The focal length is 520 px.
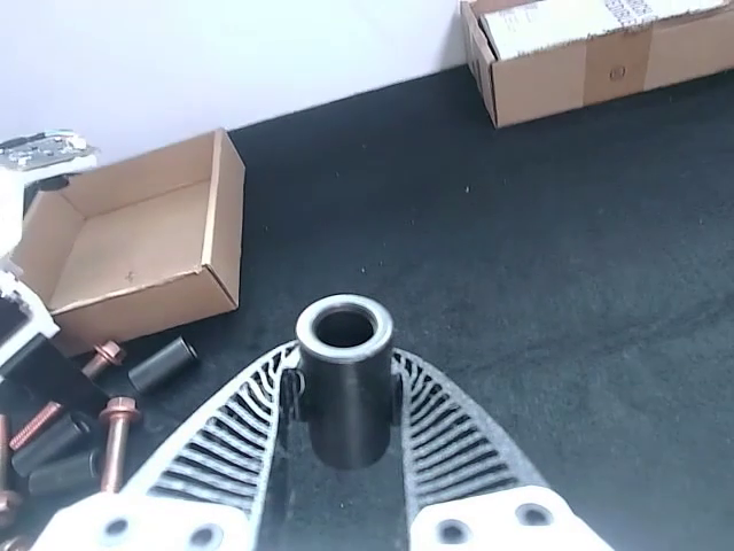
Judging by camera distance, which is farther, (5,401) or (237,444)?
(5,401)

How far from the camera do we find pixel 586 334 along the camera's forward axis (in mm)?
246

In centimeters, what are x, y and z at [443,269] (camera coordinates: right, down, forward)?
(3.6, -0.4, 29.5)

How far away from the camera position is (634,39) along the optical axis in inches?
12.91

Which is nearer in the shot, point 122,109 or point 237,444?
point 237,444

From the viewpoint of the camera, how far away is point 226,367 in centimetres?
28.7

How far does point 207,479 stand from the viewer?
85mm

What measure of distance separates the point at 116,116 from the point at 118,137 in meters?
0.021

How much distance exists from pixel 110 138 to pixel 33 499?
32.0 cm

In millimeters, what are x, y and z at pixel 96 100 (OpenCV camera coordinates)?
(-240, -148, 439)

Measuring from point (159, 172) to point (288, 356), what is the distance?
13.39 inches

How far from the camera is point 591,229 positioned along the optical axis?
288 mm

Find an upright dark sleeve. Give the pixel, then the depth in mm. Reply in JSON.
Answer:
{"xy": [345, 396], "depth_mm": 107}

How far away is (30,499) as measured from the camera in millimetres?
258

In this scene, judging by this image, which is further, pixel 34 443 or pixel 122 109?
pixel 122 109

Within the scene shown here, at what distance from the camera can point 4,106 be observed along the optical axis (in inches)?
17.09

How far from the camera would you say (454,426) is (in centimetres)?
9.9

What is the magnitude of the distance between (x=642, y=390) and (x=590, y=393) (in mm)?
21
